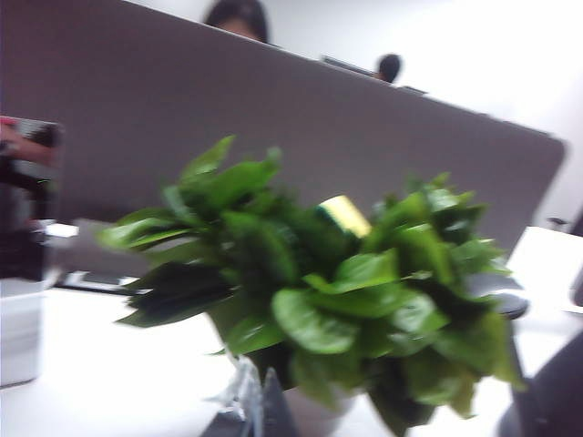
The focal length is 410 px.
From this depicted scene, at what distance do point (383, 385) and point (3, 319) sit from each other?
31.9 cm

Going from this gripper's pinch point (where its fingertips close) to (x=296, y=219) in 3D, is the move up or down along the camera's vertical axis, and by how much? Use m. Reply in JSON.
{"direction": "up", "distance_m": 0.038}

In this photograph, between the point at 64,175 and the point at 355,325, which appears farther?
the point at 64,175

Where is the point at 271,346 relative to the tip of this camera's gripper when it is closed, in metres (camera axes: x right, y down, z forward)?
(-0.009, 0.046, 0.179)

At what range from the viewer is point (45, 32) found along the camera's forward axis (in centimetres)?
53.1

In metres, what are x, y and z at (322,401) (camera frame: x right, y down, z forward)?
(0.013, 0.103, 0.235)

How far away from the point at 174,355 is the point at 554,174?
714 mm

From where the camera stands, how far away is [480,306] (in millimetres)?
273

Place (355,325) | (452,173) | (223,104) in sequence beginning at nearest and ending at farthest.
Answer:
(355,325) < (223,104) < (452,173)

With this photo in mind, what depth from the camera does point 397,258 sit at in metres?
0.275

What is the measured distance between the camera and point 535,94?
397.7 cm

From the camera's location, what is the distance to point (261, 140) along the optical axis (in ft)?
2.045

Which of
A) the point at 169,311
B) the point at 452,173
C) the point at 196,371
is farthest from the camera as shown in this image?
the point at 452,173

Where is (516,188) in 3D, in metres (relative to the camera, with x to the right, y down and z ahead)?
(0.394, -0.056, 0.755)

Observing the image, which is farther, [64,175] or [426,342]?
[64,175]

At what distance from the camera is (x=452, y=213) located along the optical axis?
40.5cm

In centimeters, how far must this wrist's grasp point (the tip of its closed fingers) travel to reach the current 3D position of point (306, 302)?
15.5

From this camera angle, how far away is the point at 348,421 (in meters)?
0.446

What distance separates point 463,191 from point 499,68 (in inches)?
150.41

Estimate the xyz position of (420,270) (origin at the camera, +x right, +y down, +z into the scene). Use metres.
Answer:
(0.081, 0.035, 0.278)

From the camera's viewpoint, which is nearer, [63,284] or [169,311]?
[169,311]

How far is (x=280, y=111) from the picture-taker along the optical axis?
61.3 cm

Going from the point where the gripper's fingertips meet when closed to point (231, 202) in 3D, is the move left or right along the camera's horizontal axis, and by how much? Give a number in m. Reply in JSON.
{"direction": "left", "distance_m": 0.043}

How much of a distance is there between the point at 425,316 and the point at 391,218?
0.076 m

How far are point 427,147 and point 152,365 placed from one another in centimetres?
51.9

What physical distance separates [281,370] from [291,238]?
3.49 inches

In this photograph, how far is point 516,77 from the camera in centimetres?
394.7
